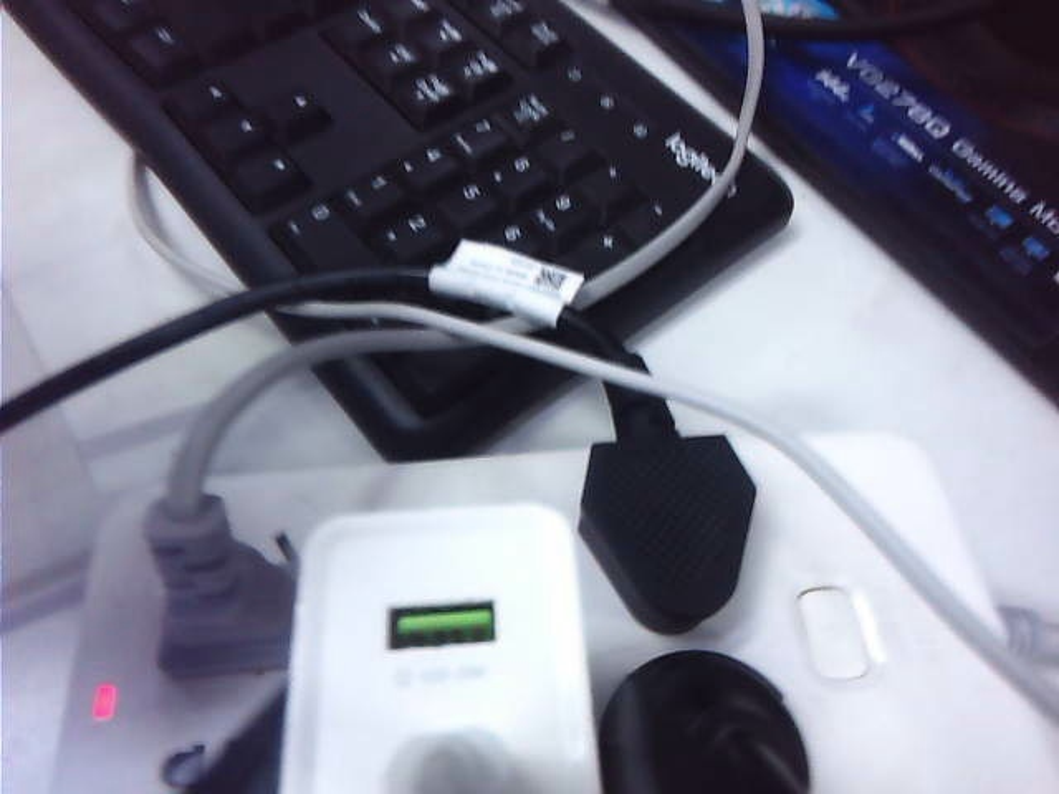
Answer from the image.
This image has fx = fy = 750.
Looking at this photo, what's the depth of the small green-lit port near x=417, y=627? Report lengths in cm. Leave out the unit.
8.3
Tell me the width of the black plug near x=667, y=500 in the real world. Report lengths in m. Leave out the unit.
0.031
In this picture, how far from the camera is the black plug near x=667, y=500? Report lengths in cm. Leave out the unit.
14.6
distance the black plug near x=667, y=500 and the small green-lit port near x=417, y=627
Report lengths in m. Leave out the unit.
0.074
